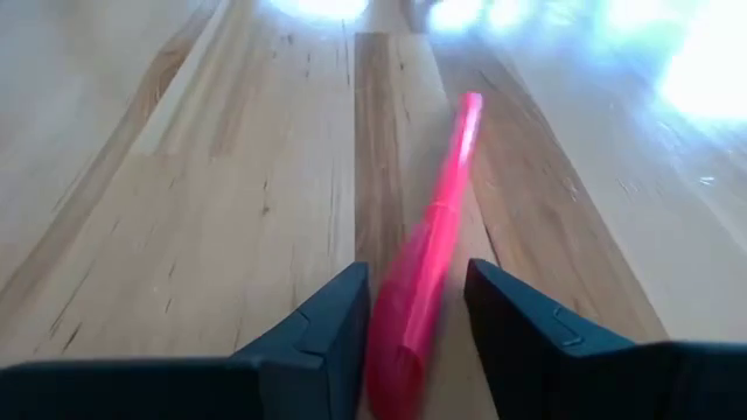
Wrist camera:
Operator: Operator question: how far should I jog the arm left/right and up/down to center on the pink-red pen at pixel <434, 238>?
Robot: right: 0.3 cm / up: 1.6 cm
